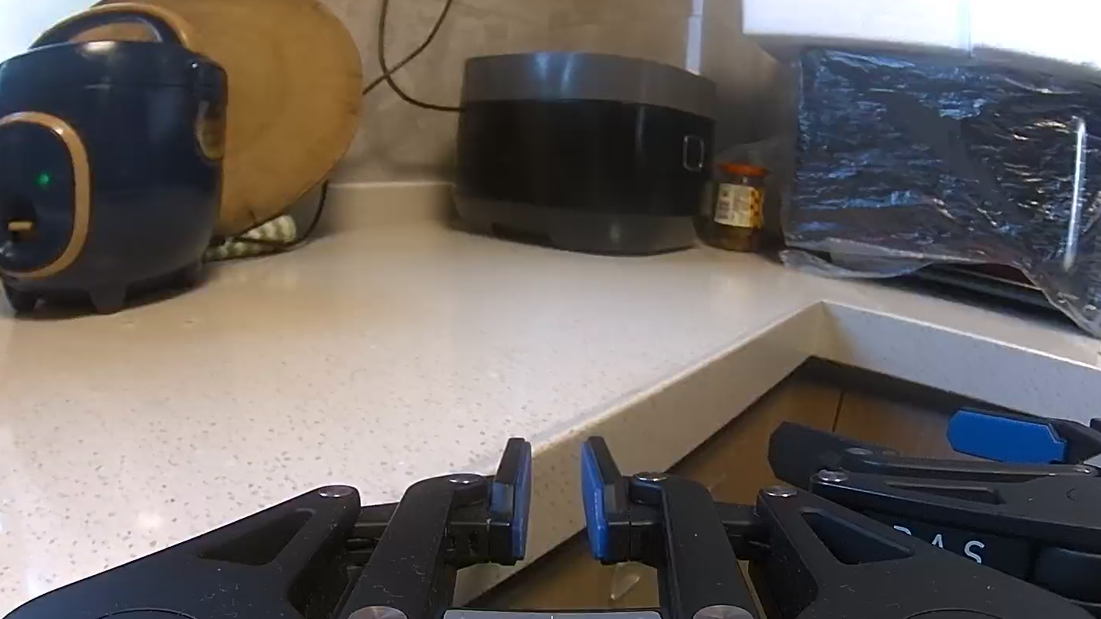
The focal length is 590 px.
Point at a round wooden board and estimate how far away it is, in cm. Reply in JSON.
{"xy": [288, 89], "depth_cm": 54.7}
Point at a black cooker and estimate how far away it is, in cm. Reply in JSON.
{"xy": [587, 152], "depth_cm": 61.8}
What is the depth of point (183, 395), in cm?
22.6
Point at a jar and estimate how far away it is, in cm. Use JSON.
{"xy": [740, 205], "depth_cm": 73.6}
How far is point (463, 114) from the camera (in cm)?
71.7
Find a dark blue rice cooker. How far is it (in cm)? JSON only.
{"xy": [101, 176], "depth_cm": 26.7}
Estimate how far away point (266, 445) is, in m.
0.194
